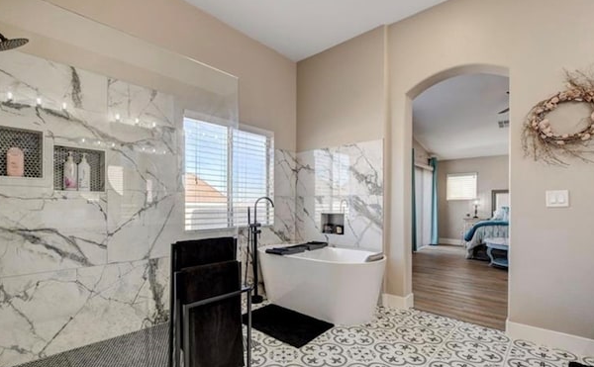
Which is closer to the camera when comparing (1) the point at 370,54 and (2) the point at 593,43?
(2) the point at 593,43

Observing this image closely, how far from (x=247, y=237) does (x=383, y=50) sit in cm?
259

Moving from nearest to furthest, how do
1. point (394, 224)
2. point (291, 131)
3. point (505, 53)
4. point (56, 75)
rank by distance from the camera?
point (56, 75)
point (505, 53)
point (394, 224)
point (291, 131)

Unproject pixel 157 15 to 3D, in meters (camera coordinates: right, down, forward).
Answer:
(-1.28, -1.55, 2.82)

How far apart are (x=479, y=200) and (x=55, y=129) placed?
360 inches

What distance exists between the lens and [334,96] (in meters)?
3.90

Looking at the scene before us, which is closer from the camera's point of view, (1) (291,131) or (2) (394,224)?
(2) (394,224)

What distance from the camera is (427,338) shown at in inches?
100

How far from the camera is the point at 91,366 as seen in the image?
189 centimetres

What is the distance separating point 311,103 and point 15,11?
2.97 meters

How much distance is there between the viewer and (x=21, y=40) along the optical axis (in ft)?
6.33

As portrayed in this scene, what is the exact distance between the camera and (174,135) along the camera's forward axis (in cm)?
254

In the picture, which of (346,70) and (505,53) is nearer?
(505,53)

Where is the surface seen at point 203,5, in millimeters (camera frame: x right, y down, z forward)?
(-940, -1787, 3076)

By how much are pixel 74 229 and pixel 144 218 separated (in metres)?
0.44

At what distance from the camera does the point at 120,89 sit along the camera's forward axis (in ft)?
7.67

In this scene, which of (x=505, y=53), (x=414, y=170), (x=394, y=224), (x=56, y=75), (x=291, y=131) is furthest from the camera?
(x=414, y=170)

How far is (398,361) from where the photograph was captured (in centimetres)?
219

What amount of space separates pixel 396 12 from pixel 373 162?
157cm

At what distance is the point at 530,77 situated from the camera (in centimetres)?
257

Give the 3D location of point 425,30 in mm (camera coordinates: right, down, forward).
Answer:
(1317, -1579, 3206)

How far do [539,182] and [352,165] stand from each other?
5.69 ft

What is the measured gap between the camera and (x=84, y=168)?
215cm
